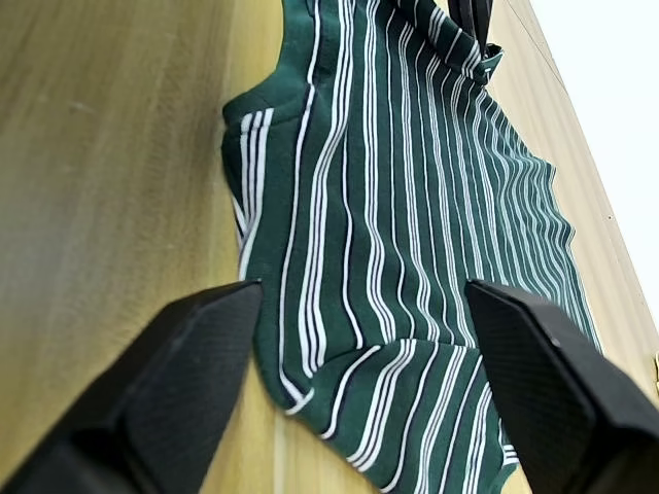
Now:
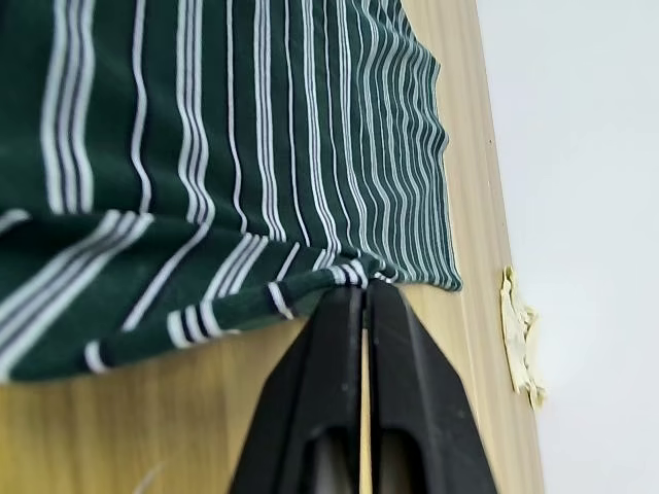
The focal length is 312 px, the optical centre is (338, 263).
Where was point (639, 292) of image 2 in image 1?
out of view
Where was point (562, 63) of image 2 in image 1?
out of view
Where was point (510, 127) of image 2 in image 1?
[642, 195]
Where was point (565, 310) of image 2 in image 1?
out of view
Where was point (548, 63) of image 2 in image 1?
out of view
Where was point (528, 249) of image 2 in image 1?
out of view
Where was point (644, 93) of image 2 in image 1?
out of view
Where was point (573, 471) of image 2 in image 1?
out of view
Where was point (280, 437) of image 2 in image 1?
on the gripper
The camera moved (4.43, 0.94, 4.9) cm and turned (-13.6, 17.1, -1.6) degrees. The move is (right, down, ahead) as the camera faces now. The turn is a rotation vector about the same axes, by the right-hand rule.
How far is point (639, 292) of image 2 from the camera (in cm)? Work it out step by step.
In image 1: out of view, so can't triangulate
Depth ≈ 54.5 cm
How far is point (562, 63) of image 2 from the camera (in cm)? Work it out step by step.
In image 1: out of view, so can't triangulate
Depth ≈ 61.8 cm
